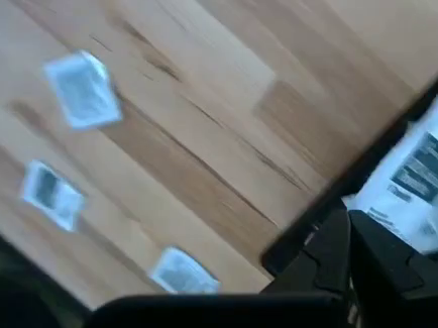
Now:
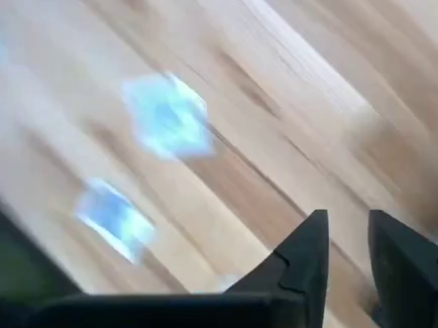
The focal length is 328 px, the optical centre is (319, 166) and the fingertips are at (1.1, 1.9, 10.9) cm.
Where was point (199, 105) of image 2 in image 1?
[109, 76]
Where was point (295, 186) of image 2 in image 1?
[208, 149]
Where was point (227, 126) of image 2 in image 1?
[138, 95]
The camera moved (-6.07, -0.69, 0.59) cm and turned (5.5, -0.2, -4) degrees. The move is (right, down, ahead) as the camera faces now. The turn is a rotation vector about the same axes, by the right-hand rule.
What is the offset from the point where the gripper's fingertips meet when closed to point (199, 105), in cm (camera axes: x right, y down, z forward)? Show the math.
Match in image 1: (109, 76)
Lens distortion: small
Corrected for the turn = (109, 76) rotated by (-5.5, 0.2, 4) degrees = (121, 95)
Disparity in x = 121 - 199 = -78 px
Pixels from centre = 121 - 319 = -198 px
Depth = (focal length * move right - pixels from centre * move ahead) / disparity = (328 * (-6.07) - (-198) * 0.59) / (-78) = (-1990.96 - (-116.82)) / (-78) = -1874.14 / (-78) = 24.0 cm
Right of the camera = (x - centre x) * depth / focal length = (199 - 319) * 24.0 / 328 = -8.8 cm
Down from the camera = (y - centre y) * depth / focal length = (105 - 166) * 24.0 / 328 = -4.5 cm
Offset = (right, down, depth) - fingertips = (-8.8, -4.5, 24.0) - (1.1, 1.9, 10.9) = (-9.9, -6.4, 13.1) cm
Would the fingertips close on that exact spot? no
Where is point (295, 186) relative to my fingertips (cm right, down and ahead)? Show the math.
Match in image 1: (208, 149)
Lens distortion: small
Corrected for the turn = (208, 149) rotated by (-5.5, 0.2, 4) degrees = (210, 173)
Disparity in x = 210 - 295 = -85 px
Pixels from centre = 210 - 319 = -109 px
Depth = (focal length * move right - pixels from centre * move ahead) / disparity = (328 * (-6.07) - (-109) * 0.59) / (-85) = (-1990.96 - (-64.31)) / (-85) = -1926.65 / (-85) = 22.7 cm
Right of the camera = (x - centre x) * depth / focal length = (295 - 319) * 22.7 / 328 = -1.7 cm
Down from the camera = (y - centre y) * depth / focal length = (186 - 166) * 22.7 / 328 = 1.4 cm
Offset = (right, down, depth) - fingertips = (-1.7, 1.4, 22.7) - (1.1, 1.9, 10.9) = (-2.8, -0.5, 11.8) cm
Would the fingertips close on that exact spot? no
